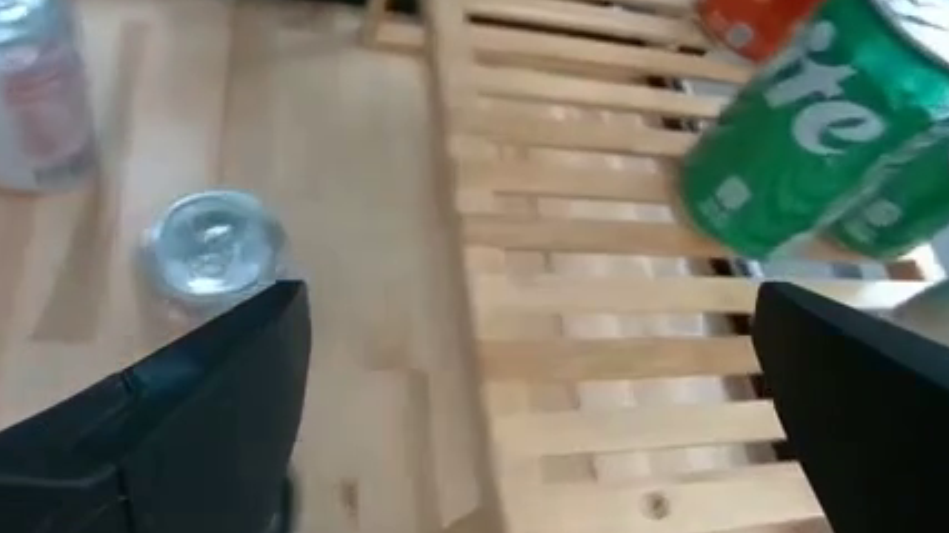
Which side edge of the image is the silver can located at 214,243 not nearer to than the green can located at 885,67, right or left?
Right
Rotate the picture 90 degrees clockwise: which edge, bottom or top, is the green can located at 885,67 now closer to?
Bottom
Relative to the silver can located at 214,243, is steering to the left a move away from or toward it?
Toward
